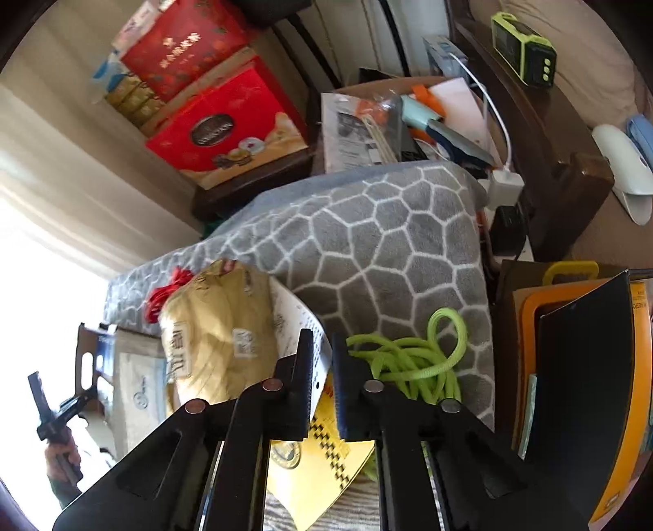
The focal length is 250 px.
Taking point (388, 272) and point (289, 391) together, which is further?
point (388, 272)

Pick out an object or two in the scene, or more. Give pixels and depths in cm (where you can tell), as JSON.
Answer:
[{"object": "black checker strip", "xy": [334, 460], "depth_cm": 10.7}, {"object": "coiled lime-green rope", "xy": [412, 359]}, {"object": "red cord", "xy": [161, 295]}, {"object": "white printed paper sheet", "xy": [293, 318], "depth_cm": 16.6}]

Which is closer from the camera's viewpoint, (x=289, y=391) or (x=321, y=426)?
(x=289, y=391)

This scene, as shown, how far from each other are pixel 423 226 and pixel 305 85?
2.416ft

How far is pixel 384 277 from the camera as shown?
0.574 ft

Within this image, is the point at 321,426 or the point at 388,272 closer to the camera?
the point at 321,426

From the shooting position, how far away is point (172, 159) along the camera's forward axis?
50.1cm

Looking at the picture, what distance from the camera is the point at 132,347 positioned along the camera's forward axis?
20.1cm

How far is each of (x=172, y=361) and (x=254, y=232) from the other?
0.144 m

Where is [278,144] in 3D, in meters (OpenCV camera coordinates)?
(-0.095, -0.288, 0.518)

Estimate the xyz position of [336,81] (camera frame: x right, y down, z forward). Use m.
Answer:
(0.048, -0.559, 0.588)

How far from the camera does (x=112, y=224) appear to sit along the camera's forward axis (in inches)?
16.94

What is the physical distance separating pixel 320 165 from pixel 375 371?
1.241ft

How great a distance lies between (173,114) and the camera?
1.369 ft

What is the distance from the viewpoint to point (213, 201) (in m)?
0.623

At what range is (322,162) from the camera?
0.420m

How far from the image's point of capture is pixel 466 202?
0.173 metres
